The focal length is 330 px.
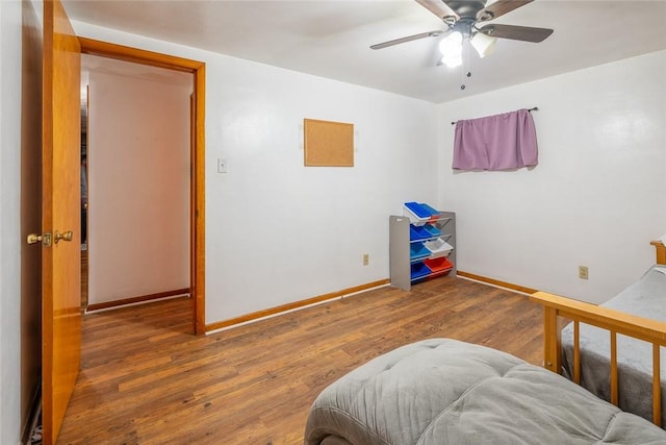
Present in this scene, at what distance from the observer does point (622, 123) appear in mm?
2805

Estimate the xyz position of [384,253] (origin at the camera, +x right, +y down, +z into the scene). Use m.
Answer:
(0.58, 0.35, 3.75)

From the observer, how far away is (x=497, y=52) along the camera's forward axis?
8.46 feet

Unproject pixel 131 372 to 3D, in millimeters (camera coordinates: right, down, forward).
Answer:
(-1246, 927, 2051)

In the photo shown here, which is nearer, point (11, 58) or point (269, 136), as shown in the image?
point (11, 58)

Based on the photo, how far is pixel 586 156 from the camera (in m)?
3.02

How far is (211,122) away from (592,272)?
356 cm

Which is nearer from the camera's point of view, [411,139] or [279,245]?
[279,245]

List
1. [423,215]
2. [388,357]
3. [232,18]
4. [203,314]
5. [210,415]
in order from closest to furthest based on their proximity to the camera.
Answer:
[388,357] → [210,415] → [232,18] → [203,314] → [423,215]

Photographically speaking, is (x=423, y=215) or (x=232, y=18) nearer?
(x=232, y=18)

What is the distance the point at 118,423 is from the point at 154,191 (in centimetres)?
233

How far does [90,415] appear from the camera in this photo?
167 cm

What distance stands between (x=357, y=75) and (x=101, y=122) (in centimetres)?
242

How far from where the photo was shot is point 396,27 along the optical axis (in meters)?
2.13

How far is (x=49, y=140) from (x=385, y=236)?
3006 mm

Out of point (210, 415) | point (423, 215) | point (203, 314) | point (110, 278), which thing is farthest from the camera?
point (423, 215)

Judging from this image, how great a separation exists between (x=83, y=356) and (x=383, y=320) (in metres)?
2.20

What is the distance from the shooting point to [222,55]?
8.48 feet

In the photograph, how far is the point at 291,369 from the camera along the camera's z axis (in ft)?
6.89

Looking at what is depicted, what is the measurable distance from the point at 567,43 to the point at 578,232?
5.48ft

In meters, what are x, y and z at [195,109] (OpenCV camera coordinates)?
(-1.05, -0.85, 2.52)

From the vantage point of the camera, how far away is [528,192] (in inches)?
136

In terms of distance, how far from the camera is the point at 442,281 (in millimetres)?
3938
